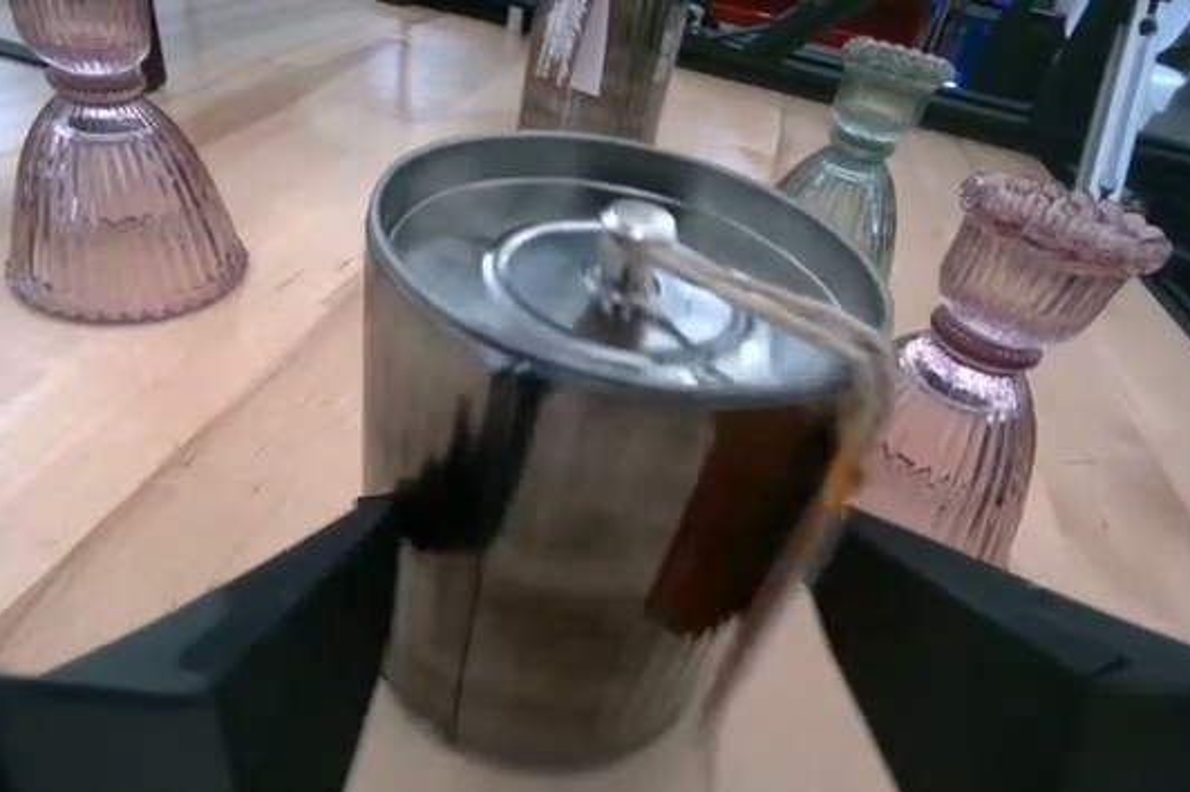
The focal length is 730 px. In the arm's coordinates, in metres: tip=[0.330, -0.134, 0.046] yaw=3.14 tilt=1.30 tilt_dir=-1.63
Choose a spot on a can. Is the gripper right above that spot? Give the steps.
Can: pixel (598, 448)
Spot straight below the gripper: (609, 536)
Gap right in the image ≈ -0.009 m
Gap up in the image ≈ -0.011 m, after correcting for the viewing angle (in raw pixels, the point is above the landing spot)
Image right, in the arm's axes = (cos(yaw), sin(yaw)) = (cos(3.14), sin(3.14)) = (-1.000, 0.002)
Image up, in the arm's axes = (-sin(yaw), cos(yaw)) = (-0.002, -1.000)
Move = gap right × image right + gap up × image up = -0.009 × (-1.000, 0.002) + (-0.011) × (-0.002, -1.000) = (0.009, 0.011) m
New position = tip + move = (0.330, -0.134) + (0.009, 0.011) = (0.339, -0.123) m
Distance to move = √(0.009² + 0.011²) = 0.014 m
Lined up (within 0.02 m)? 0.014 < 0.02, so yes
